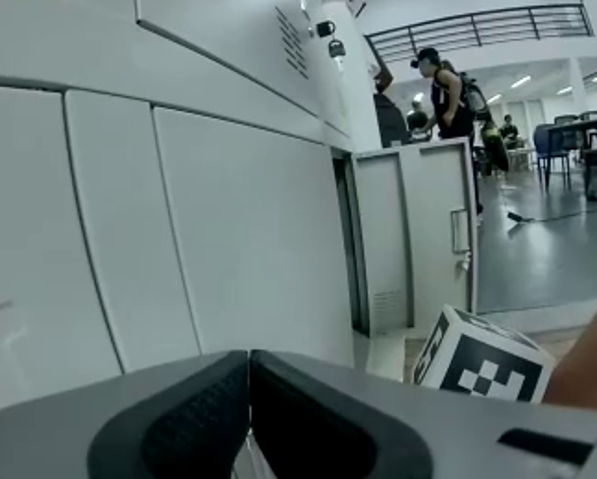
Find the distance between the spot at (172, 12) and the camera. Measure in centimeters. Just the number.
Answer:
9.1
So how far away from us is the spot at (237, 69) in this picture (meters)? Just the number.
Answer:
0.144
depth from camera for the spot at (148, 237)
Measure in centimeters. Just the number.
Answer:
8.2
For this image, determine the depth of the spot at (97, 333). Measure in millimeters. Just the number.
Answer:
62
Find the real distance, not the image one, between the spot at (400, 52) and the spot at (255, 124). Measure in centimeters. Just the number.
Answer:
754.1
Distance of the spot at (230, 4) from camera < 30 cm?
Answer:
yes
